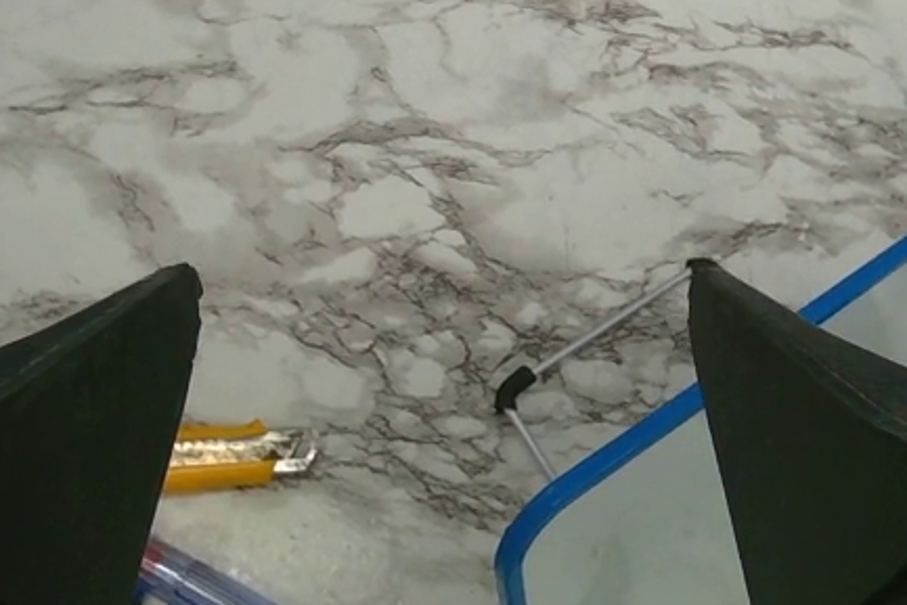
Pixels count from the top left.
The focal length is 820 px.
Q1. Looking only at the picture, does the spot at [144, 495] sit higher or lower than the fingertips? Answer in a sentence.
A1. The spot at [144, 495] is lower in the picture.

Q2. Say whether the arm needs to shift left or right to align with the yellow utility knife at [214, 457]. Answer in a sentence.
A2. With the gripper as reference, the yellow utility knife at [214, 457] sits to the left.

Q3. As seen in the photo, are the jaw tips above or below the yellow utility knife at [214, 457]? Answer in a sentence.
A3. In the photo, the jaw tips are above the yellow utility knife at [214, 457].

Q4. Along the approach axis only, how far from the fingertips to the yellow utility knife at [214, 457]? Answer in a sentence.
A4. The gripper's remaining advance to be level with the yellow utility knife at [214, 457] is 6.1 cm.

